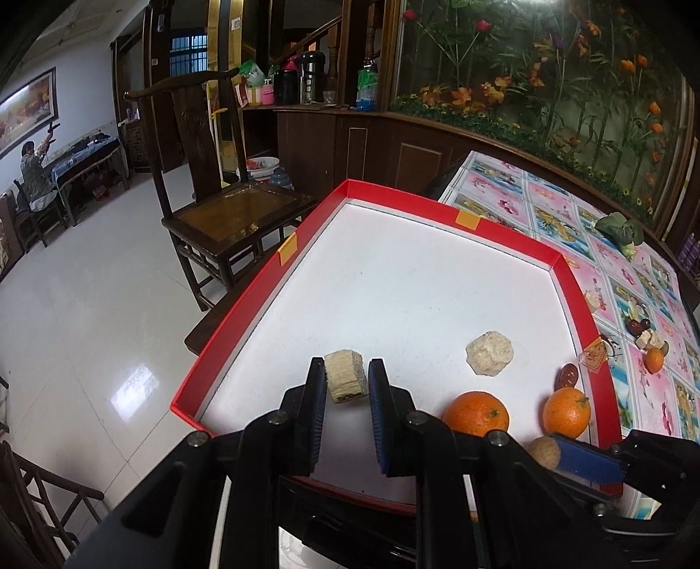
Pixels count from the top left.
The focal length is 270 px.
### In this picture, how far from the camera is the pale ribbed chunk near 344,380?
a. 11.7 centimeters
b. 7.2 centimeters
a

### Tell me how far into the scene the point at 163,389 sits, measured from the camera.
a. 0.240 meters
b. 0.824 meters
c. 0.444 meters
b

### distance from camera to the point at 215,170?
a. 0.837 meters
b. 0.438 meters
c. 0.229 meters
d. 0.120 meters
a

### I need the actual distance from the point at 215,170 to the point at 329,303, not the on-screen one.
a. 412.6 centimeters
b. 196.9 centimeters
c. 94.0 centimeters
c

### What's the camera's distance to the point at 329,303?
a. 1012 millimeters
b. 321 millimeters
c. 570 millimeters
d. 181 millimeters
d

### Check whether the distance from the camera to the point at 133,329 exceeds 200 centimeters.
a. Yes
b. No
b

